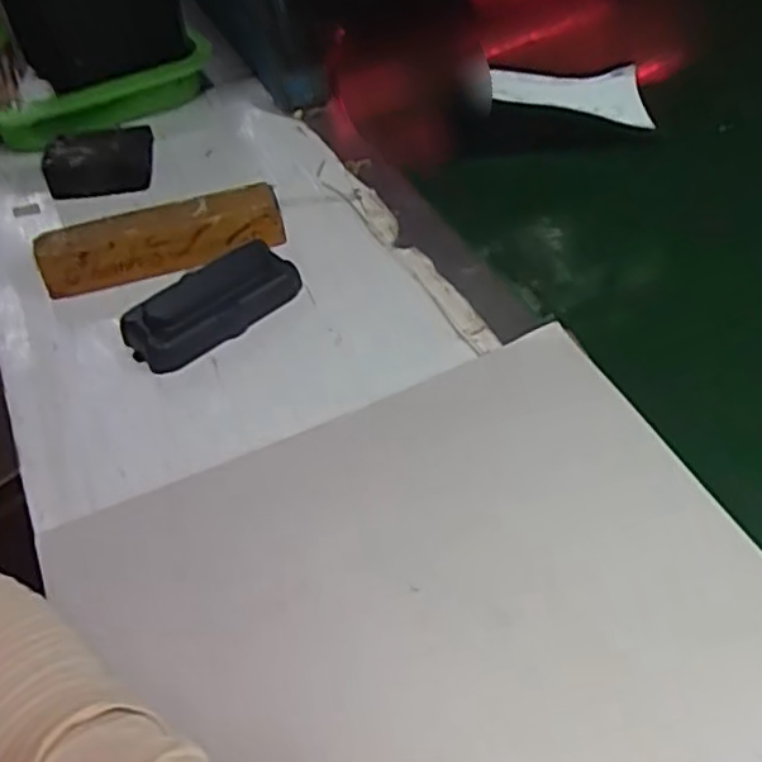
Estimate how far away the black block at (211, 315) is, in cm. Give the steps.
Opposite edges: (132, 356), (293, 264)
Real span ≈ 11.4 cm
Apparent span = sqrt((293 - 132)^2 + (356 - 264)^2) = 185 px
Focal length ≈ 810 px
Depth = focal length * real span / apparent span = 810 * 11.4 / 185 = 49.9 cm
